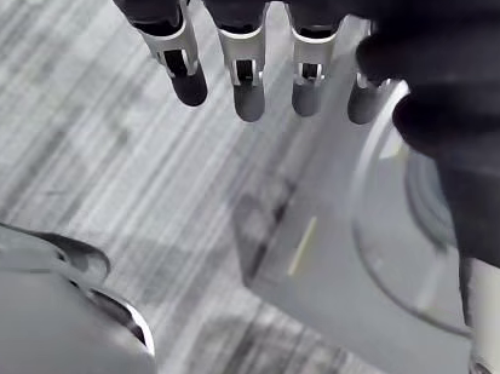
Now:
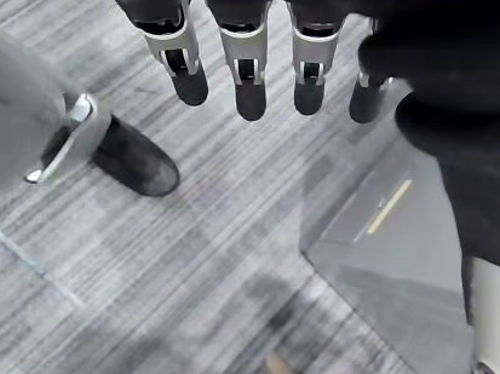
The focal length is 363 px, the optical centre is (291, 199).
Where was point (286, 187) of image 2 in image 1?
[216, 234]
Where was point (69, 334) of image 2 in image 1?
out of view
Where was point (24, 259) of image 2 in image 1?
out of view
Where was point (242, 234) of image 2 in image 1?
[187, 289]
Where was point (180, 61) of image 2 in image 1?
on the gripper
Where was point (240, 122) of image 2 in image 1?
[155, 189]
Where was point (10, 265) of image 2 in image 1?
out of view
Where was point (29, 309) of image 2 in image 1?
out of view
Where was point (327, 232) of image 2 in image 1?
[265, 264]
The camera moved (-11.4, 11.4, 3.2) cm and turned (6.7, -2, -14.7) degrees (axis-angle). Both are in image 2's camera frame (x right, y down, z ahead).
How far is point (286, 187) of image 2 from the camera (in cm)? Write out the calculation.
Match in image 1: (216, 234)
Lens distortion: small
Without the rotation = (216, 234) rotated by (-6.7, 2, 14.7) degrees = (216, 258)
Disparity in y = 258 - 187 = 71 px
Pixels from centre = 258 - 199 = 59 px
Depth = (focal length * move down - pixels from centre * move ahead) / disparity = (363 * 11.4 - 59 * 3.2) / 71 = (4138.2 - 188.8) / 71 = 3949.4 / 71 = 55.6 cm
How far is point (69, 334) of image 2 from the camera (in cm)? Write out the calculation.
Match in image 1: out of view, so can't triangulate
Depth by eye ~ 46.6 cm
